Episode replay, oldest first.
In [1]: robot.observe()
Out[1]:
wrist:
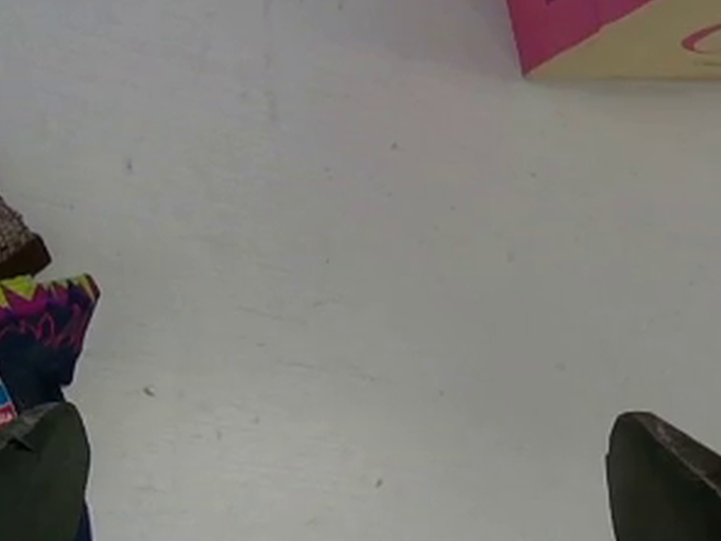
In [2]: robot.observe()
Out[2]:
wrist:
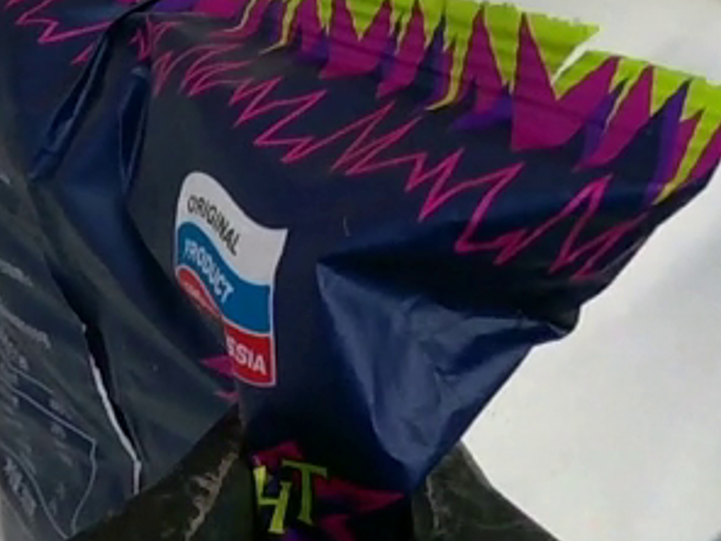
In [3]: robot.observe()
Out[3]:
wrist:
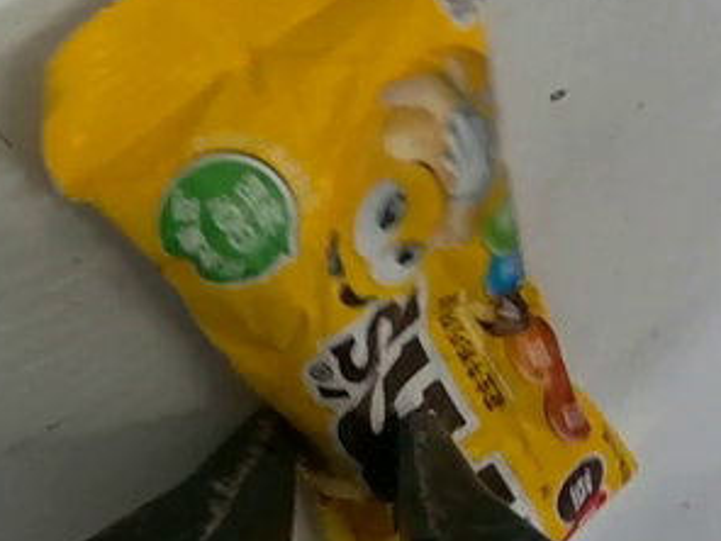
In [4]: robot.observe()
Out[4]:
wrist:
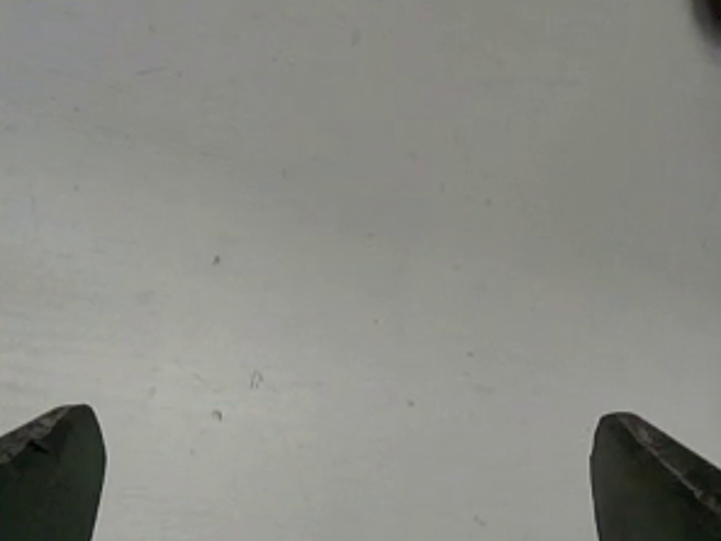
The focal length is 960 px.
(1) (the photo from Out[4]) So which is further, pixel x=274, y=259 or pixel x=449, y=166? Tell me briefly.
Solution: Pixel x=449, y=166, I'd say.
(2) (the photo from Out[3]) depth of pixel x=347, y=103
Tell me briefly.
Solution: Roughly 11.7 cm from the viewpoint.
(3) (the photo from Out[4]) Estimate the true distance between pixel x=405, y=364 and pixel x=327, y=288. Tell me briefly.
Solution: About 4.4 cm.
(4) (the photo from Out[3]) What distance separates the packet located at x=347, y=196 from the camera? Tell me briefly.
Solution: Depth: 11.9 cm.
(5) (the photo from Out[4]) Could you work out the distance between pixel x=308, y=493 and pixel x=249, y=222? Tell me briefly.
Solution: Roughly 10.1 cm in a straight line.
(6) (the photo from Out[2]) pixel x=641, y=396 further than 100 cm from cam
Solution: Nope
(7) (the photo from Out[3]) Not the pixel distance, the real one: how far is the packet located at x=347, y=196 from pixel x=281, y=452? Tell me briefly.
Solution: roughly 3.6 cm
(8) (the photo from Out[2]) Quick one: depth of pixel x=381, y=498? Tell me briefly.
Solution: 11.2 cm.
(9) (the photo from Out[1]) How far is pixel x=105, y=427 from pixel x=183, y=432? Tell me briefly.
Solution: Estimated: 2.7 cm.
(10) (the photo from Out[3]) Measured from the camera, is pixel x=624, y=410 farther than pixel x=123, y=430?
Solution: Yep
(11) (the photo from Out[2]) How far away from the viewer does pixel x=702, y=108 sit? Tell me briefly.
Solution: About 10.3 cm.
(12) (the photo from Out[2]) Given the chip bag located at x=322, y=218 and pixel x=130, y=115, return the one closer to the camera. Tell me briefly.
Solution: The chip bag located at x=322, y=218, by the look of it.
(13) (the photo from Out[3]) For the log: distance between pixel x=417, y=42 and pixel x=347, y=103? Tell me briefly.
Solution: ~1.3 cm
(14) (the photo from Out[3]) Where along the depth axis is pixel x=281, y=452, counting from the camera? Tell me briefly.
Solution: Estimated at 12.9 cm.
